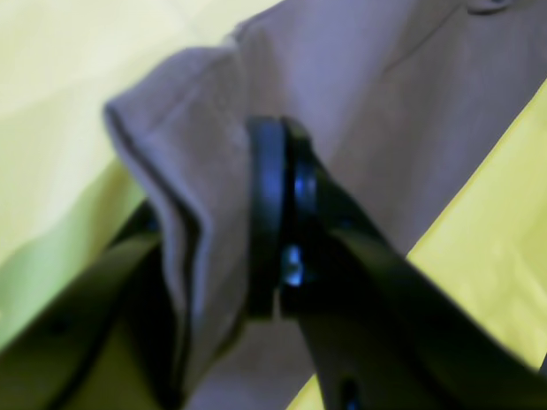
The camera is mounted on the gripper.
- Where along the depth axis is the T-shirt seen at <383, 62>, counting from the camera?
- I'd say 0.308 metres.
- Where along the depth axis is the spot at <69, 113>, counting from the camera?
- I'd say 0.210 metres.
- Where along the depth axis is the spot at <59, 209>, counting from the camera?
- I'd say 0.202 metres.
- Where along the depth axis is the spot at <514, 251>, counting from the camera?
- I'd say 0.352 metres.
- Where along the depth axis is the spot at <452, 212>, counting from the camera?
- I'd say 0.327 metres.
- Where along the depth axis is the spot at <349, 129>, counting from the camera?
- I'd say 0.285 metres.
